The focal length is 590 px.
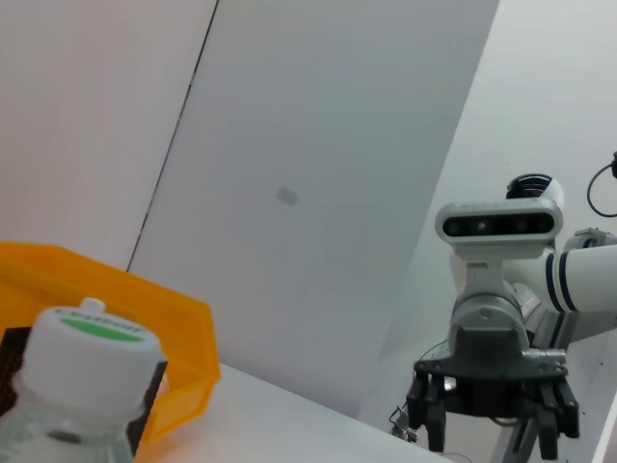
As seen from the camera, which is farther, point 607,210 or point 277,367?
point 607,210

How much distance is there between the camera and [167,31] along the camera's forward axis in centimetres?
78.5

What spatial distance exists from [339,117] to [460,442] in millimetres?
1732

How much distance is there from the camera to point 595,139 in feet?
7.707

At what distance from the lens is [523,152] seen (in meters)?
2.385

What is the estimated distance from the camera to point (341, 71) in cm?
85.9

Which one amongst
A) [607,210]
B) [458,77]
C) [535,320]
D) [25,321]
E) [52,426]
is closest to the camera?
[52,426]

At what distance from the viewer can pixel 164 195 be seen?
2.935 feet

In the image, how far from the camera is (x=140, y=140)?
0.811m

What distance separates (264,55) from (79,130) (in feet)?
1.041

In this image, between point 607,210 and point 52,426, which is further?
point 607,210

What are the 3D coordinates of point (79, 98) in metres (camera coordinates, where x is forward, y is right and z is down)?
(0.661, -0.248, -0.151)

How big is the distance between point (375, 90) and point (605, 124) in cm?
186.4

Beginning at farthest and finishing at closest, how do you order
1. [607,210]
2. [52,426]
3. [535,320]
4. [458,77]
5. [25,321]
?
[607,210] > [535,320] > [458,77] > [25,321] > [52,426]

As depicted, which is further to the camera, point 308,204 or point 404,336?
point 404,336

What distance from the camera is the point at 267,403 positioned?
73.4 cm

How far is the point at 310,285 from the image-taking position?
2.824 feet

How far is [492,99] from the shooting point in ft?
7.892

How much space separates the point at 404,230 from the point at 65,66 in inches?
19.08

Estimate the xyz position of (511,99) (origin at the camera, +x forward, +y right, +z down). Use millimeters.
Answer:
(2395, 846, -543)

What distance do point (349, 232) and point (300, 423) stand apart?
283mm

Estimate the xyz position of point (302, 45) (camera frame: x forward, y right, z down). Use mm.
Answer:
(869, 0, -277)

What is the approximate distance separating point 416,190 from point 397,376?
5.788ft
